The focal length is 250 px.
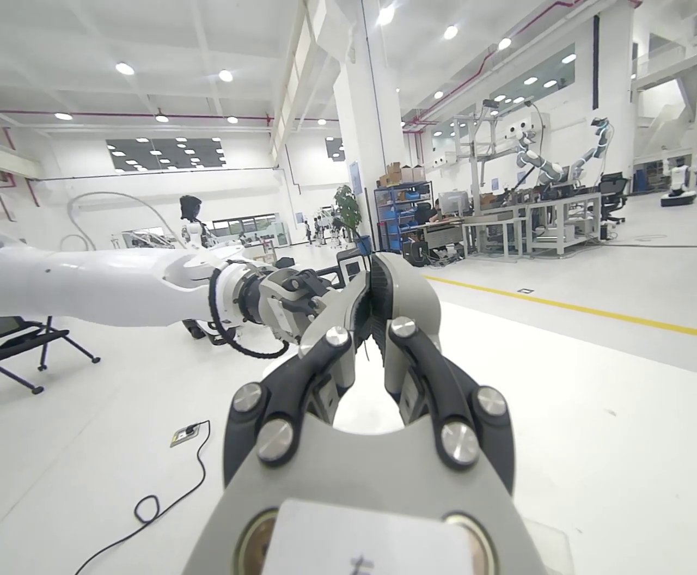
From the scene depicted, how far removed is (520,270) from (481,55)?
5178 millimetres

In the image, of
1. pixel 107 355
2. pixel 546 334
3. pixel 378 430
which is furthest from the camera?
pixel 107 355

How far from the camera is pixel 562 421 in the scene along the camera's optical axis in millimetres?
338

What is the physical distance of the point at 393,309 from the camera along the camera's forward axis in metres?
0.097

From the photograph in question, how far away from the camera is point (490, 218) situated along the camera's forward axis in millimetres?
3829

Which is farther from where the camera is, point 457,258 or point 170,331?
point 457,258

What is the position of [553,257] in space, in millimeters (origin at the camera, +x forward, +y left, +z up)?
(3286, -2500, 153)

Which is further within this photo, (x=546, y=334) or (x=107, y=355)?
(x=107, y=355)

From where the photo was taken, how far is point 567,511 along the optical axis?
244 mm

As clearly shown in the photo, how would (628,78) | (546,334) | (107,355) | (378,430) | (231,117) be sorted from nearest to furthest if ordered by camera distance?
(378,430), (546,334), (107,355), (628,78), (231,117)

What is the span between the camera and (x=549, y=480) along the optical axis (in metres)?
0.273

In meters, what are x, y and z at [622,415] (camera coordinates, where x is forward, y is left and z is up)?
(0.331, -0.345, -0.199)

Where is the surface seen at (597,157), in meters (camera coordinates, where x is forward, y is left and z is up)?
(3.526, -3.305, 1.626)

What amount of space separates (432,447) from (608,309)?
2.618m

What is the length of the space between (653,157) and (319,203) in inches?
277.60

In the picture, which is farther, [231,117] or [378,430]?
[231,117]

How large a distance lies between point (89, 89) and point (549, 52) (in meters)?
9.128

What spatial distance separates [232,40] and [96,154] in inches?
166.89

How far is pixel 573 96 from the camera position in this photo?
4.725m

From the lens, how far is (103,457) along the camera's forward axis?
50.16 inches

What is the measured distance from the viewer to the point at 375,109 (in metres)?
4.265

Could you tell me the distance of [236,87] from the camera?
5455 mm

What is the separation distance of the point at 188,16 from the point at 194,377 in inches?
216.87
